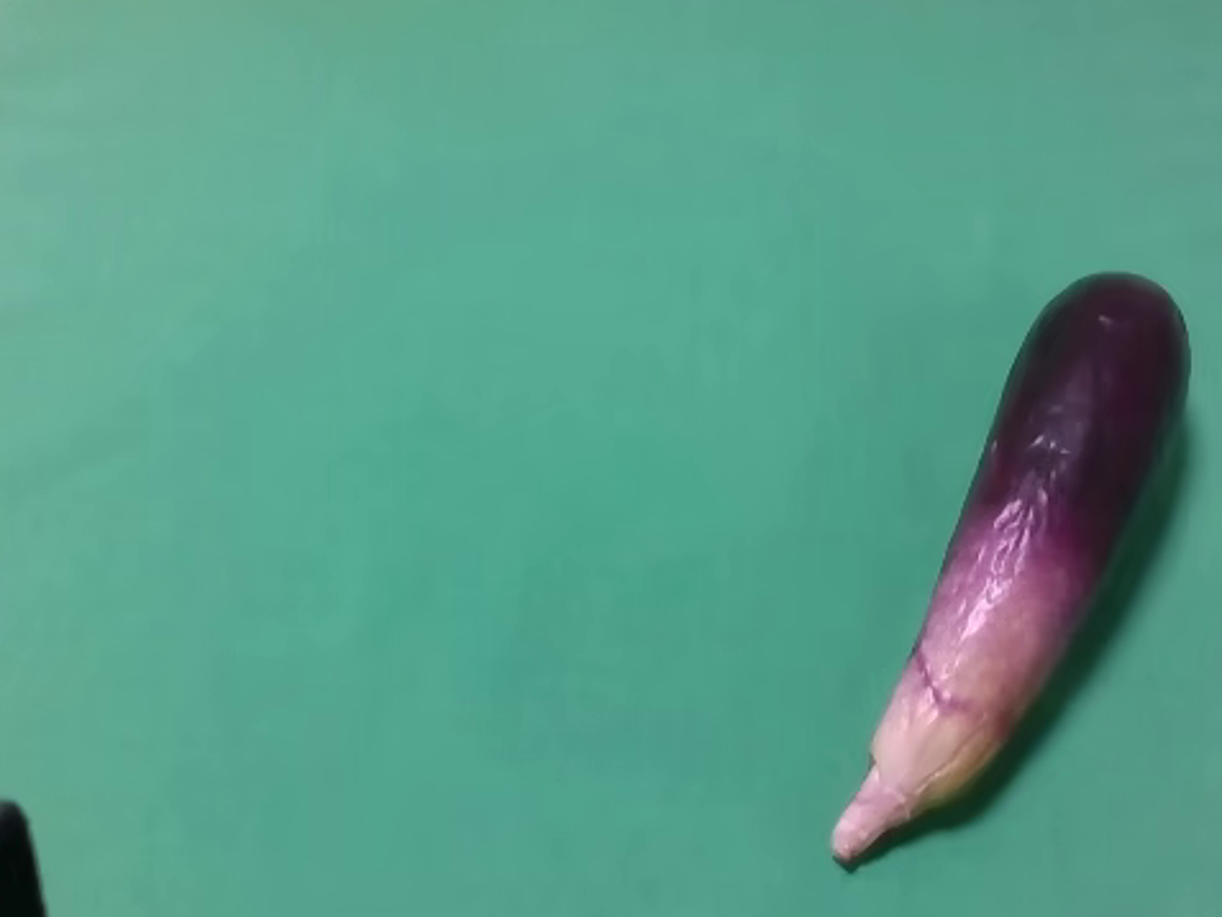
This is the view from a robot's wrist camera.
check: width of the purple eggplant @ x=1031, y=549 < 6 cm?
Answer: yep
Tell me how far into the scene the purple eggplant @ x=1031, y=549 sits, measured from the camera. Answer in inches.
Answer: approx. 14.0 in
